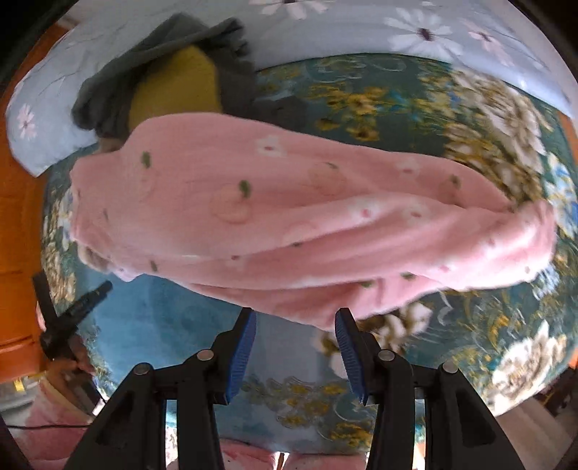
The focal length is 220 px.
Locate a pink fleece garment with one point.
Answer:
(289, 216)

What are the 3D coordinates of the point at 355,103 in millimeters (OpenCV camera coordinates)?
(102, -231, 281)

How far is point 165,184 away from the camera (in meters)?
0.19

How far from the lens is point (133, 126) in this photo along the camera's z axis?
227 millimetres

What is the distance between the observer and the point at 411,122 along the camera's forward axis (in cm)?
26.6

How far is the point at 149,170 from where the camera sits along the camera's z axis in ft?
0.60

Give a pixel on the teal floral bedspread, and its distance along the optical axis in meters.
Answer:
(397, 101), 0.268 meters

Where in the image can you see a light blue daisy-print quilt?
(433, 32)

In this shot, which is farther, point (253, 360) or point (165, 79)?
point (253, 360)

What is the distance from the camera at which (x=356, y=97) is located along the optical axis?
28.0 centimetres

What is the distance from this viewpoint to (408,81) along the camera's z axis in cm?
26.1

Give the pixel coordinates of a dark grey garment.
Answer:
(175, 35)

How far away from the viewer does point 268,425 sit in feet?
1.03

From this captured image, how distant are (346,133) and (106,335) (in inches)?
27.38

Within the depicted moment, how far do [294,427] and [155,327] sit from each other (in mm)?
324

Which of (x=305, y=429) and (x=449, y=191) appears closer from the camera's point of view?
(x=449, y=191)

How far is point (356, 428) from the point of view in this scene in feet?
0.94

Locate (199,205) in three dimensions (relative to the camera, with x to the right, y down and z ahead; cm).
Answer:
(-8.5, -4.4, 19.5)

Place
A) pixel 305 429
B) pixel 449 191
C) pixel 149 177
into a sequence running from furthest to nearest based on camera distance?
pixel 305 429, pixel 449 191, pixel 149 177

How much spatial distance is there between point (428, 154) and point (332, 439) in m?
0.49
